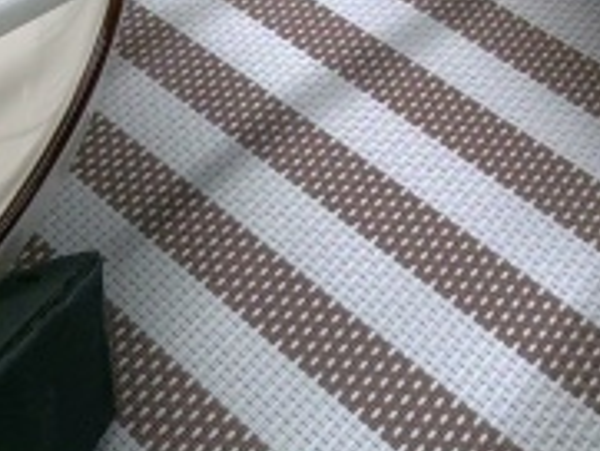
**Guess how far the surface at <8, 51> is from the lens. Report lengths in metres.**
0.123 metres

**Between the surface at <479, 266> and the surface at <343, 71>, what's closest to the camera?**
the surface at <479, 266>

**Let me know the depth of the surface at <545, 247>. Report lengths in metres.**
0.111 metres

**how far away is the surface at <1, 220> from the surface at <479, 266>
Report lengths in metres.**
0.068 metres

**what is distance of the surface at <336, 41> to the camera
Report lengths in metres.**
0.134 metres

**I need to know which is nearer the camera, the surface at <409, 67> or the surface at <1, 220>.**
the surface at <1, 220>

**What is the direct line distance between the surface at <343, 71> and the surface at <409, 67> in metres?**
0.012 metres

